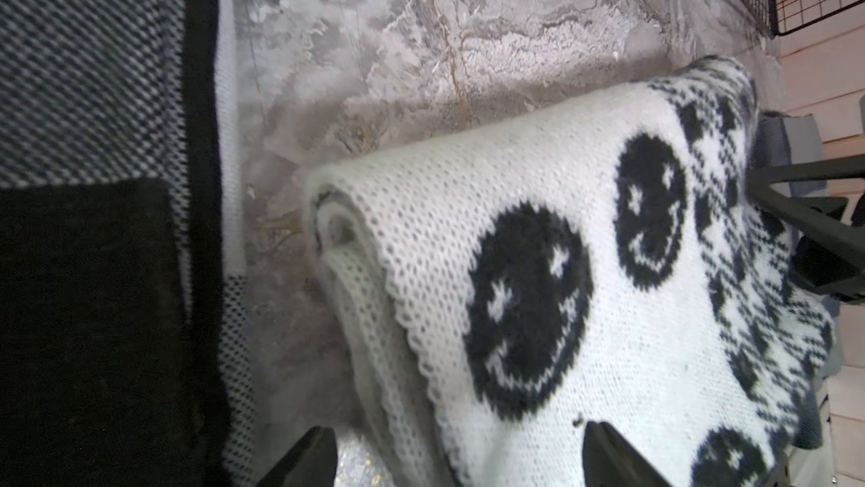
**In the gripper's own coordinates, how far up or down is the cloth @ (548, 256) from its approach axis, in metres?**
up 0.033 metres

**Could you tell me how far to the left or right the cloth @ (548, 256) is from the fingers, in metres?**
right 0.028 metres

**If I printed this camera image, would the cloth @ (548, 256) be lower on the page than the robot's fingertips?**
no

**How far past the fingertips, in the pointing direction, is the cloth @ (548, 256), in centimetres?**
3.4 centimetres

